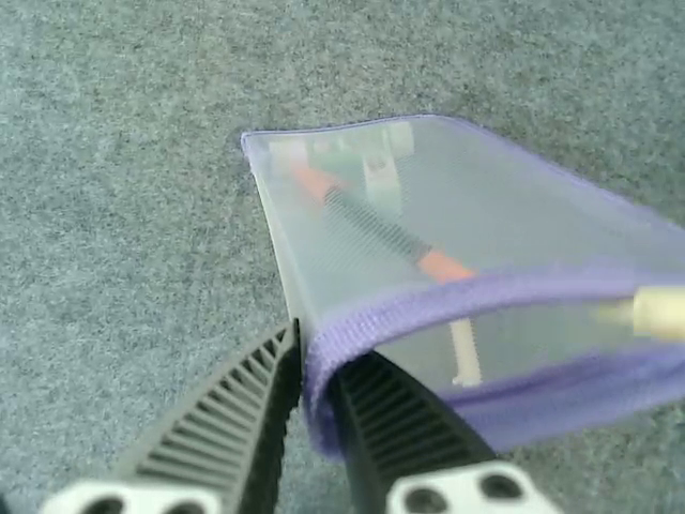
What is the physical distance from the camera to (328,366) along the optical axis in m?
0.11

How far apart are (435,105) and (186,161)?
0.507 feet

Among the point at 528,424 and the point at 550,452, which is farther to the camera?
the point at 550,452

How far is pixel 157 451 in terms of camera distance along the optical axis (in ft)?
0.28

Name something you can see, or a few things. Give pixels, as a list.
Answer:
- orange-ended pen [377, 222]
- translucent pouch [471, 214]

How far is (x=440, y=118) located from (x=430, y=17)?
0.07 metres

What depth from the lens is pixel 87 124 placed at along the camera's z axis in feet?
0.93

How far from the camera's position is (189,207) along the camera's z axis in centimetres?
28.4

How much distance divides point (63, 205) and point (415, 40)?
0.23 m

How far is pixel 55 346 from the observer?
0.27 m

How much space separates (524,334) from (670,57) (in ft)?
0.69

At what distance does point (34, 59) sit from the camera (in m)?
0.29

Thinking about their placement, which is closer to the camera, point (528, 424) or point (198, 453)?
point (198, 453)

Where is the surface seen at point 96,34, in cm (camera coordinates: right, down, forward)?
(-14.6, -13.4, 29.0)

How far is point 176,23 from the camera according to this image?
294 millimetres

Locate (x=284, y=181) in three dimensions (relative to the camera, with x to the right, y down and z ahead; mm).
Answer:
(-29, -40, 250)

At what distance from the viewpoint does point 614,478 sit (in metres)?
0.29

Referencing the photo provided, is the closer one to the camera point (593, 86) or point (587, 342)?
point (587, 342)
